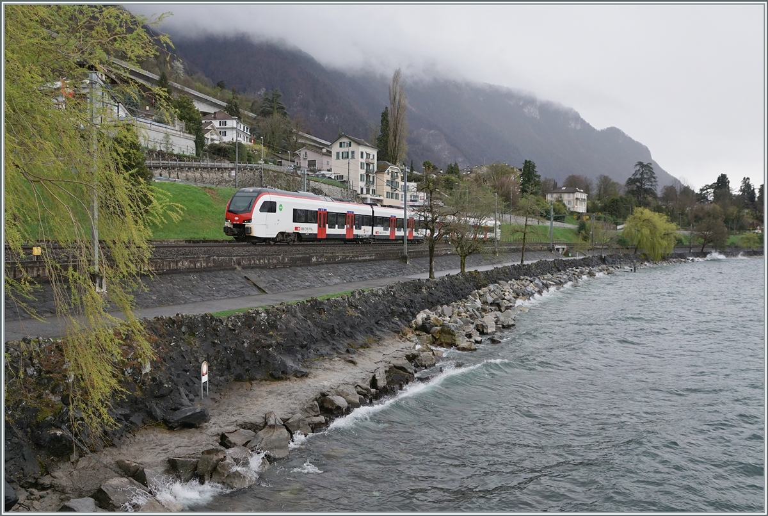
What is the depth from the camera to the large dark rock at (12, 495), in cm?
634.0
